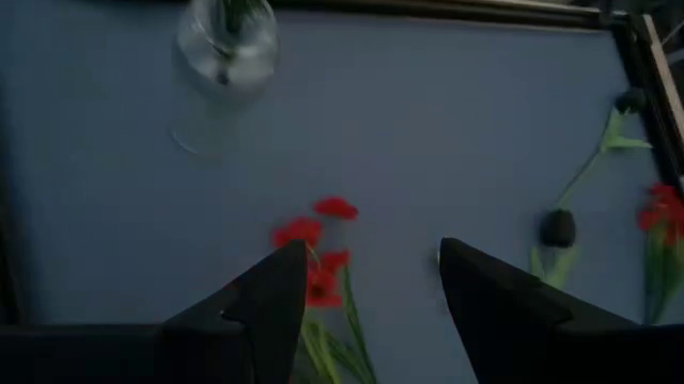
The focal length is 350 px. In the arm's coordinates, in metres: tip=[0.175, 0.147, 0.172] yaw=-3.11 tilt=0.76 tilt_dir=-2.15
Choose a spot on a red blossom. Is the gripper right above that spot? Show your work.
Red blossom: pixel (333, 207)
Where the gripper would land: (245, 273)
Error right in the image: about 0.073 m
Error up in the image: about 0.058 m
Image right, in the arm's axes = (cos(yaw), sin(yaw)) = (cos(-3.11), sin(-3.11)) = (-1.000, -0.032)
Image up, in the arm's axes = (-sin(yaw), cos(yaw)) = (0.032, -1.000)
Move = error right * image right + error up * image up = 0.073 * (-1.000, -0.032) + 0.058 * (0.032, -1.000) = (-0.071, -0.060) m
Goal = tip + move = (0.175, 0.147) + (-0.071, -0.060) = (0.104, 0.087) m
Length of the move = sqrt((-0.071)^2 + (-0.060)^2) = 0.093 m
Lined up (within 0.02 m)? 0.093 >= 0.02, so no
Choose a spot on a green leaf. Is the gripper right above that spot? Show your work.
Green leaf: pixel (557, 276)
Where the gripper would land: (245, 273)
Error right in the image: about 0.346 m
Error up in the image: about -0.002 m
Image right, in the arm's axes = (cos(yaw), sin(yaw)) = (cos(-3.11), sin(-3.11)) = (-1.000, -0.032)
Image up, in the arm's axes = (-sin(yaw), cos(yaw)) = (0.032, -1.000)
Move = error right * image right + error up * image up = 0.346 * (-1.000, -0.032) + (-0.002) * (0.032, -1.000) = (-0.346, -0.009) m
Goal = tip + move = (0.175, 0.147) + (-0.346, -0.009) = (-0.171, 0.138) m
Length of the move = sqrt((-0.346)^2 + (-0.009)^2) = 0.346 m
Lined up (within 0.02 m)? 0.346 >= 0.02, so no
